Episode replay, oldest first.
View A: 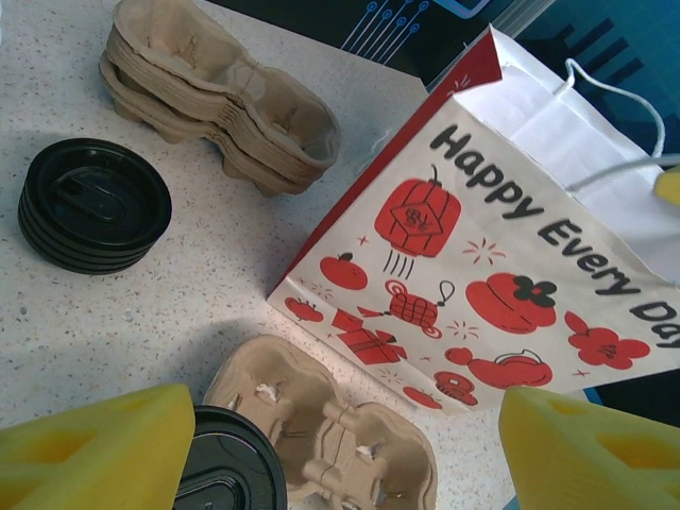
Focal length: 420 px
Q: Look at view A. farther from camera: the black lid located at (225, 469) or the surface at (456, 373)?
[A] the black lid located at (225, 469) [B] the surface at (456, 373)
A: B
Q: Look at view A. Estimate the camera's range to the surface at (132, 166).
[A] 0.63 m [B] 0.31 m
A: B
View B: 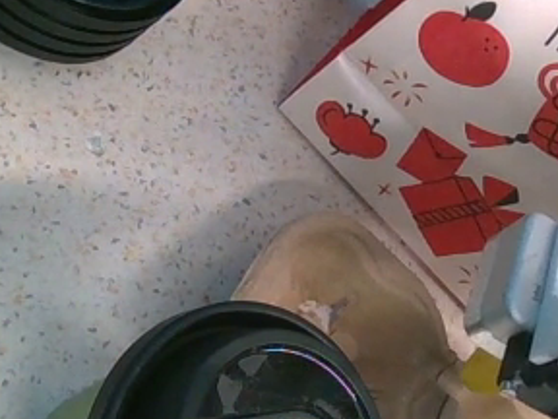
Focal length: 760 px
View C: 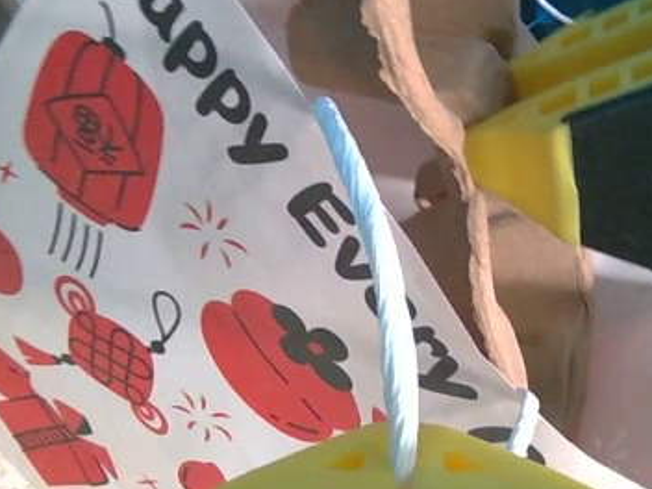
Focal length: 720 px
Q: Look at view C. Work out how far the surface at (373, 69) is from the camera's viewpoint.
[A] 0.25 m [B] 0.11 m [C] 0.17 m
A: C
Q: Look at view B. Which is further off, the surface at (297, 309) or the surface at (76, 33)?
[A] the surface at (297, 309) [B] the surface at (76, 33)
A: A
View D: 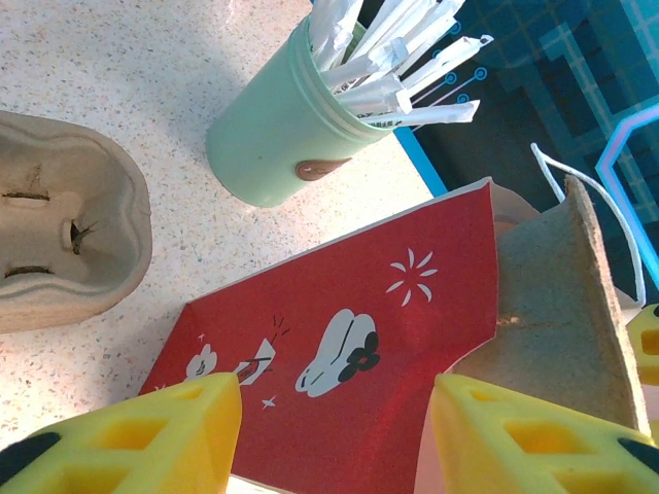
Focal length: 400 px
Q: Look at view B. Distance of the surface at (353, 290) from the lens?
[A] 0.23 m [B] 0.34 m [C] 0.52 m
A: B
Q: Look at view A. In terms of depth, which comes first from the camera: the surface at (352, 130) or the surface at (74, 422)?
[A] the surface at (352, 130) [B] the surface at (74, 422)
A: B
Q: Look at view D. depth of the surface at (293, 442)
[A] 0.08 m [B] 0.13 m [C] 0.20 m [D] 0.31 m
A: B
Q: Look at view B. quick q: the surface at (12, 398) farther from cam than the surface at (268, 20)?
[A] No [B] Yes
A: A
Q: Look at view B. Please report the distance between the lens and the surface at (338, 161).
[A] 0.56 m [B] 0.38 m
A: B
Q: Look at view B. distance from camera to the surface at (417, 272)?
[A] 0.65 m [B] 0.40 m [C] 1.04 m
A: B
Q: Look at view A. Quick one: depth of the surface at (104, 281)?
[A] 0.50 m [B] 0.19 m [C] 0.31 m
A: C
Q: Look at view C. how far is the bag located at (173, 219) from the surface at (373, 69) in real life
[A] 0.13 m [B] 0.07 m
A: B
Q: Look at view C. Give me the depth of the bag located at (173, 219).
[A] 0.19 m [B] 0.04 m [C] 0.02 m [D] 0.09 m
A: A
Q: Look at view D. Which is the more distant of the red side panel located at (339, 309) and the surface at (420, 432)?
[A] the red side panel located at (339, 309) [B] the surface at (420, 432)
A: A
